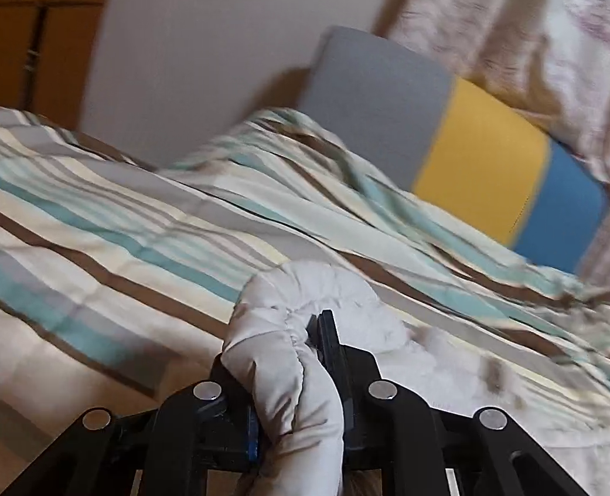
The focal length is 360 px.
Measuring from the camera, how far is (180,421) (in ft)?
0.221

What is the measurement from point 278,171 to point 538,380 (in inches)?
22.41

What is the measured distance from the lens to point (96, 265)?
0.975 ft

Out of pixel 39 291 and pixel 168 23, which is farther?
pixel 168 23

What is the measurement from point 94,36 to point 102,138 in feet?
1.504

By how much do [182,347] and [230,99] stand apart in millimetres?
1147

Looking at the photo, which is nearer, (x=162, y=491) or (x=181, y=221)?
(x=162, y=491)

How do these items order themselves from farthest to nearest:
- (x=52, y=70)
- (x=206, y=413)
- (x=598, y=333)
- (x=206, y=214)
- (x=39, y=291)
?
(x=52, y=70), (x=598, y=333), (x=206, y=214), (x=39, y=291), (x=206, y=413)

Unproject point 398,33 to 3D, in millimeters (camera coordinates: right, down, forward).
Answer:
(295, -662, 961)

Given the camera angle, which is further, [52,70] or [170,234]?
[52,70]

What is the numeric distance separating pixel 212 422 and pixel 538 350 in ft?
1.980

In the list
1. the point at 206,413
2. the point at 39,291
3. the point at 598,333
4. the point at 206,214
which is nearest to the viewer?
the point at 206,413

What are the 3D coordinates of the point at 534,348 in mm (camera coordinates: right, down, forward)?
(380, 169, 498)

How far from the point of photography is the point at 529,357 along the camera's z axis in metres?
0.468

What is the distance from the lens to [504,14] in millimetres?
841

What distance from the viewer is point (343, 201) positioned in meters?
0.711

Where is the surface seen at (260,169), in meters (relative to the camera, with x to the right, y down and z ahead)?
(-0.080, -0.140, 0.641)

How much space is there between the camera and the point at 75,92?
1.197 meters

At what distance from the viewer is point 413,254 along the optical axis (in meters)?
0.608

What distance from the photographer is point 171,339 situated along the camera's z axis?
0.901 ft

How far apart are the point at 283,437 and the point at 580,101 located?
127.5 centimetres

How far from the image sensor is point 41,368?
0.199 meters

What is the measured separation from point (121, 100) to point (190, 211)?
119.9 centimetres
